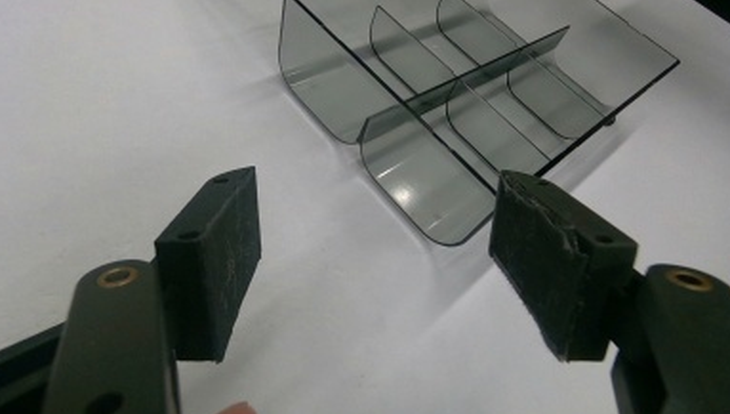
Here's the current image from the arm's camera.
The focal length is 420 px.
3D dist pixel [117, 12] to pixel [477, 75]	0.183 m
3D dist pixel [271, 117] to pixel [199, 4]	0.086 m
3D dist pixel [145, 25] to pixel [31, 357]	0.186 m
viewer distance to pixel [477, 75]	0.219 m
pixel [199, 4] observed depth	0.218 m
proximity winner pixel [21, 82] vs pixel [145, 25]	Pixel [21, 82]
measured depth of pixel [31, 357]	0.061 m
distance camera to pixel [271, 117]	0.189 m
